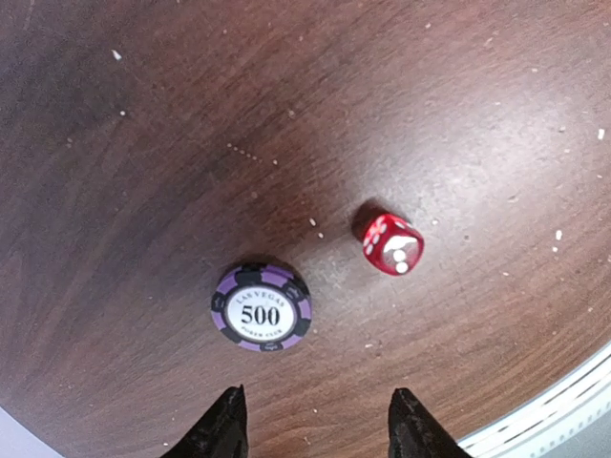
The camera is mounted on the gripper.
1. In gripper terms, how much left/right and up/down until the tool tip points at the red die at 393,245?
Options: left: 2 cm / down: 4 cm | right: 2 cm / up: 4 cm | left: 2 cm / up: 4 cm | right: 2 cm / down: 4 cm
right: 2 cm / up: 4 cm
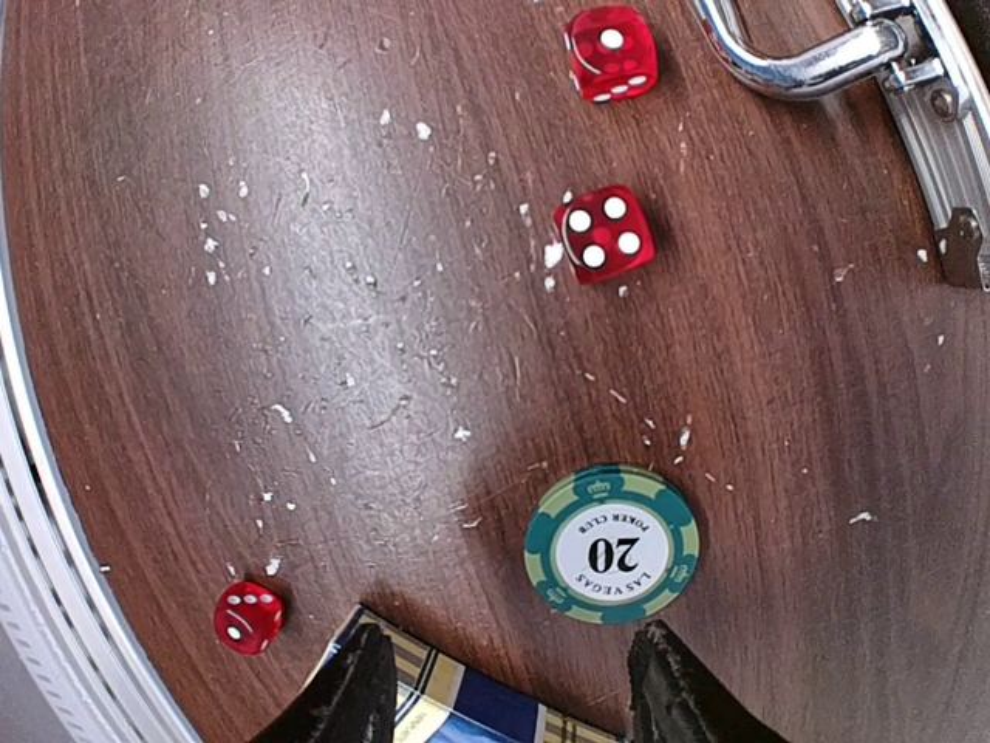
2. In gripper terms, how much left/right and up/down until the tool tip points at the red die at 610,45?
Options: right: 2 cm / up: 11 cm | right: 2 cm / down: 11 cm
right: 2 cm / up: 11 cm
